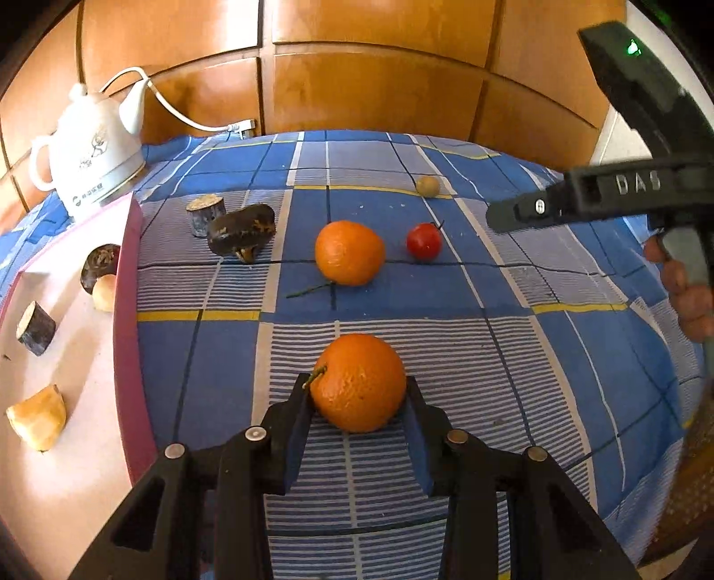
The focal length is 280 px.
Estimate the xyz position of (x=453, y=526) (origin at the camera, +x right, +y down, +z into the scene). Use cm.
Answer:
(2.1, 4.6, 4.2)

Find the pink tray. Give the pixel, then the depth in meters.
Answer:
(127,340), 0.108 meters

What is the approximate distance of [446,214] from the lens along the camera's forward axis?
0.777ft

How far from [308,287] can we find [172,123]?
0.467m

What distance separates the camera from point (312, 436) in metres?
0.108

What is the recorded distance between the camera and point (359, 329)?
0.148 meters

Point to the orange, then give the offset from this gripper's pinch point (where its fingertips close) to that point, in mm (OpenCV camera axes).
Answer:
(359, 384), offset (2, -10, -39)

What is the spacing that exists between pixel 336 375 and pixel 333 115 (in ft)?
1.502

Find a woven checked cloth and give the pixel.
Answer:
[490, 356]

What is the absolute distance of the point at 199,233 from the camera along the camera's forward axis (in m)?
0.185

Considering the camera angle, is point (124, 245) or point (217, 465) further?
point (124, 245)

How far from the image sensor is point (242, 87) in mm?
309

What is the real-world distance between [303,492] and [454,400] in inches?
3.26

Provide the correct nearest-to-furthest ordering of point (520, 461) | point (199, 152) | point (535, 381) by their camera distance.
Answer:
point (520, 461) → point (535, 381) → point (199, 152)

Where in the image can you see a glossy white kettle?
(96, 147)

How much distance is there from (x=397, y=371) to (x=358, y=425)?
2.5 centimetres

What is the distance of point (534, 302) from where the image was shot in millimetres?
174

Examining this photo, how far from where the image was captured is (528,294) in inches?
7.04

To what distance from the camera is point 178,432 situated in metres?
0.099

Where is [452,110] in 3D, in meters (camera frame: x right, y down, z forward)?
(0.178, -0.367, 0.380)

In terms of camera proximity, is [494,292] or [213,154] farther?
[213,154]
